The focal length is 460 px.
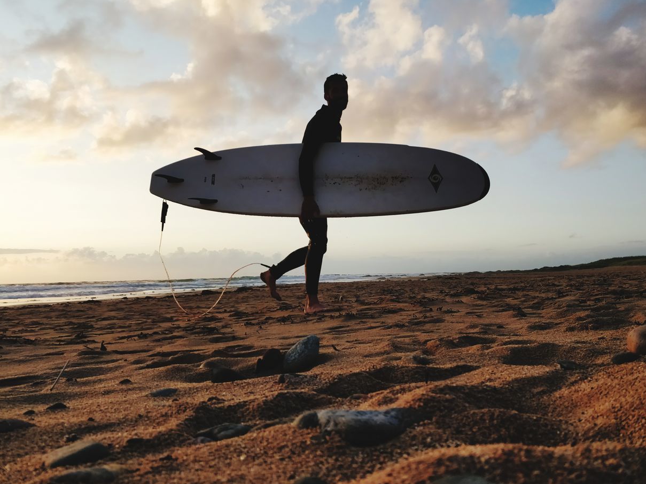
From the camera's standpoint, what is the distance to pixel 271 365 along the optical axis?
2362mm

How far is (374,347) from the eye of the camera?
2676 millimetres

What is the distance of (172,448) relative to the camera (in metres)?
1.28

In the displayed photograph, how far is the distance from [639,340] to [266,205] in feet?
12.8

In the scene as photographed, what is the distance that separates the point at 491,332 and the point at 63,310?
7.49m

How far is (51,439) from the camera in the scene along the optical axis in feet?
4.69

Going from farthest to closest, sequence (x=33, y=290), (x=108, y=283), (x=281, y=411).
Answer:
(x=108, y=283), (x=33, y=290), (x=281, y=411)

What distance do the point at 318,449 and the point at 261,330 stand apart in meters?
2.96

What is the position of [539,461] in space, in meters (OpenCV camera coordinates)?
(0.43, 0.44, 0.94)

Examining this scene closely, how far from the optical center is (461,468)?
0.92 m

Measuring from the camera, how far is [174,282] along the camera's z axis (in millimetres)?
24735

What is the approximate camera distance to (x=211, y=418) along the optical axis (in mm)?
1525

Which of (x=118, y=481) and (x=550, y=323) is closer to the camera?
(x=118, y=481)

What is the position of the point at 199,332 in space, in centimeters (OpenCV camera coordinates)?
(-111, 81, 416)

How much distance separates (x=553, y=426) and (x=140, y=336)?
12.3 ft

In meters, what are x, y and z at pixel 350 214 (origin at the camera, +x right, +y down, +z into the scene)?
(0.31, -0.30, 5.15)

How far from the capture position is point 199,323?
5.12 m

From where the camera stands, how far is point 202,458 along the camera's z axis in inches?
46.1

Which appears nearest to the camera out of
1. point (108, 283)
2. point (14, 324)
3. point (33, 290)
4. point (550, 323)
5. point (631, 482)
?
point (631, 482)

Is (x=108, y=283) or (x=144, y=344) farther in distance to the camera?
(x=108, y=283)

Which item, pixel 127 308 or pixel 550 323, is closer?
pixel 550 323

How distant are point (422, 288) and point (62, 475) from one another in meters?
9.12

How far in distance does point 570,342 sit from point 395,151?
11.4ft
